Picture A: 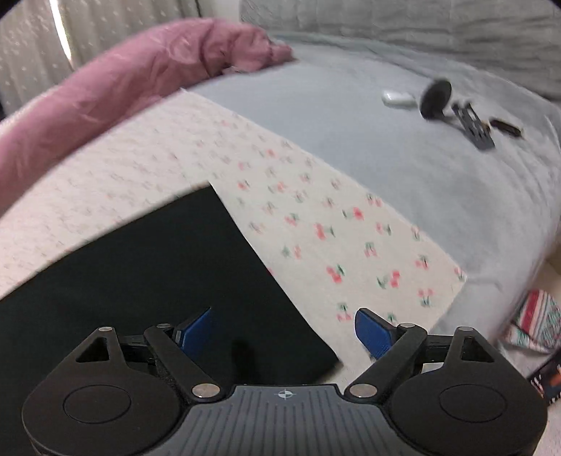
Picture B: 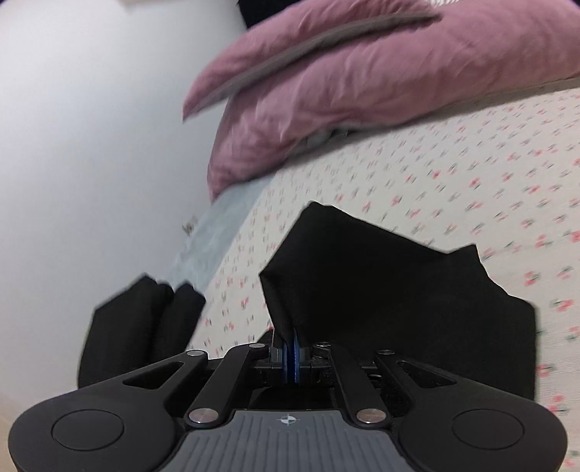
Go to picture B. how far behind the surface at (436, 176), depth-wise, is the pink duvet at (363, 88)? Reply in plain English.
Estimated 11.9 centimeters.
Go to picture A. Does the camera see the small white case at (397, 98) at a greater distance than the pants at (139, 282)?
Yes
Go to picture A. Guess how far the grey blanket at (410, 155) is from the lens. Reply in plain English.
27.3 centimeters, roughly.
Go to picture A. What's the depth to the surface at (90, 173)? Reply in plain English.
Looks like 37.2 centimeters.
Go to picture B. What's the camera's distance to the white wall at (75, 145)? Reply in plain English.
Looks like 92.0 centimeters.
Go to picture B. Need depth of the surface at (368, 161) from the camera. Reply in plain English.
It's roughly 45.8 centimeters from the lens.
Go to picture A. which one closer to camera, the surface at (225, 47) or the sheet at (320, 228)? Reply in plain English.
The sheet at (320, 228), it seems.
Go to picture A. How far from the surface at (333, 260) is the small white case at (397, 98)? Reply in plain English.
approx 34.8 centimeters
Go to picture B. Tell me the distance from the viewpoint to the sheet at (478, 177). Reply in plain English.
Close to 28.7 centimeters.
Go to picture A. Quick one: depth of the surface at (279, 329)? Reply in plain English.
That's 15.6 centimeters.
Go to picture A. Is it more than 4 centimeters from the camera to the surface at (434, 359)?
Yes
